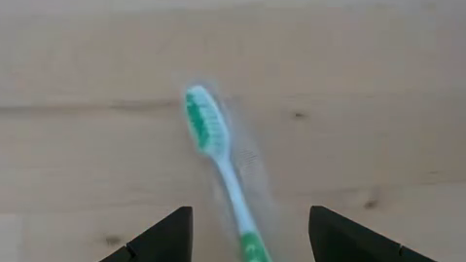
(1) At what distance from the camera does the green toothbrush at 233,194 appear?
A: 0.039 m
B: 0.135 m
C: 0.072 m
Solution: B
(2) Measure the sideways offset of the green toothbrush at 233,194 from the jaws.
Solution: 0.005 m to the left
